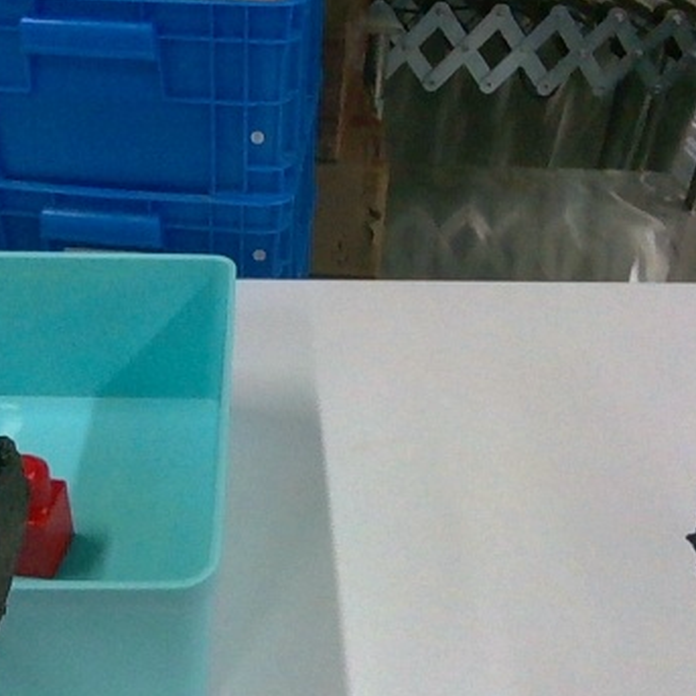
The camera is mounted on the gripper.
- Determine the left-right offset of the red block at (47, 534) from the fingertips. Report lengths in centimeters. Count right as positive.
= -12
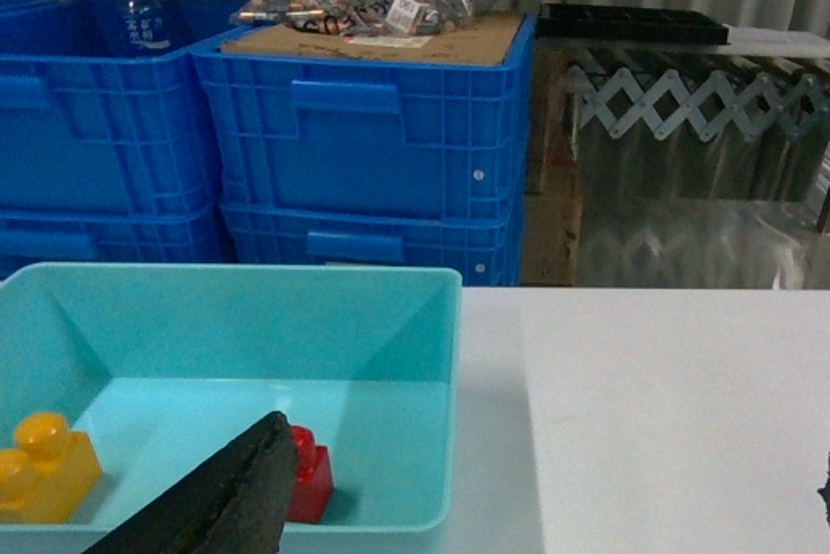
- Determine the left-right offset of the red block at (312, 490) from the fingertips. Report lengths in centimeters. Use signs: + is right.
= -12
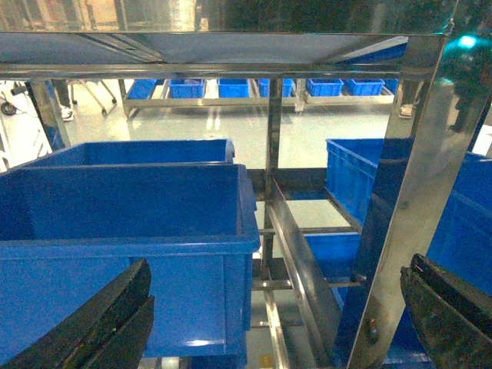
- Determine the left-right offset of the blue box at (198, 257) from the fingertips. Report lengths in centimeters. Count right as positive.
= -7
